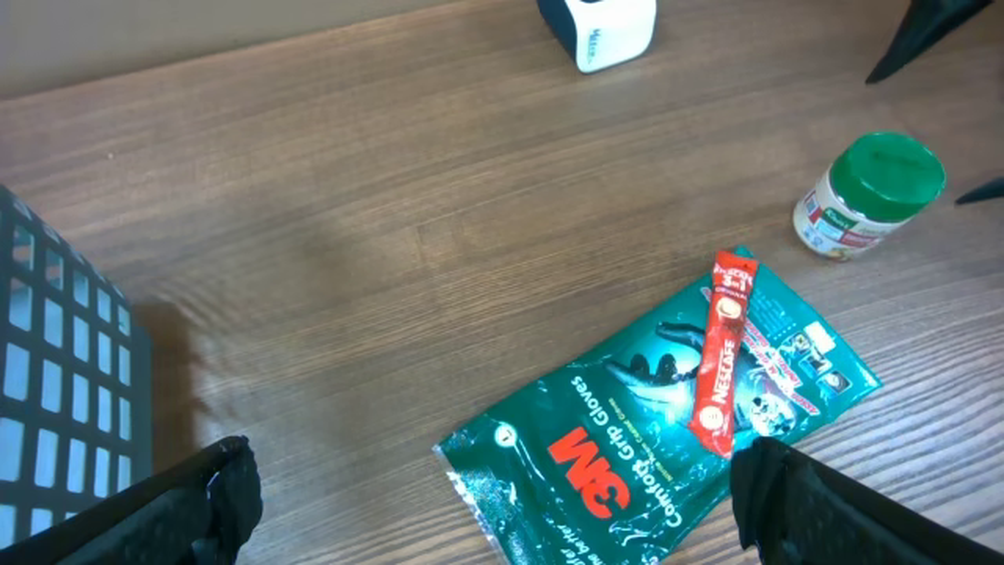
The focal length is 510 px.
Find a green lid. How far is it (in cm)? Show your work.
Pixel: (887, 173)
Endpoints: (854, 143), (920, 209)
Apparent size = √((920 - 854)² + (209 - 143)²) = 93 px
True size ≈ 6.1 cm
Distance = focal length × true size / apparent size = 510 × 6.1 / 93 = 33.5 cm
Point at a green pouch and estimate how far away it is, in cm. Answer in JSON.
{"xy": [587, 477], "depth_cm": 32.8}
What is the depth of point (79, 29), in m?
0.484
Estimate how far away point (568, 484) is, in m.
0.326
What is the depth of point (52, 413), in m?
0.251
